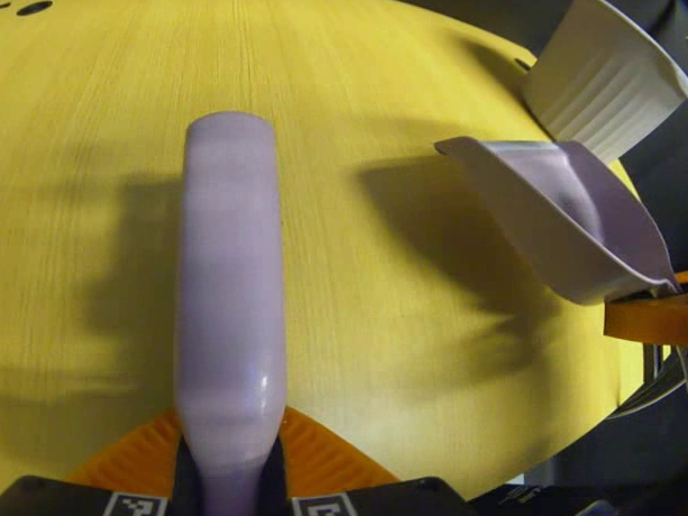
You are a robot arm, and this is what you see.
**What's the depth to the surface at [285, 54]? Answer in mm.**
307 millimetres from the camera.

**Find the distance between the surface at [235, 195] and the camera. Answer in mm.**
It's roughly 122 millimetres from the lens.

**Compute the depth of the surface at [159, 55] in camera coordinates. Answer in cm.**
Close to 25.4 centimetres.

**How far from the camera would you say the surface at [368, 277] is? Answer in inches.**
Estimated at 9.0 inches.

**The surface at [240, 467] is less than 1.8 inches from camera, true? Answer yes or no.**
No

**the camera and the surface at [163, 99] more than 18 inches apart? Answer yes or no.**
No

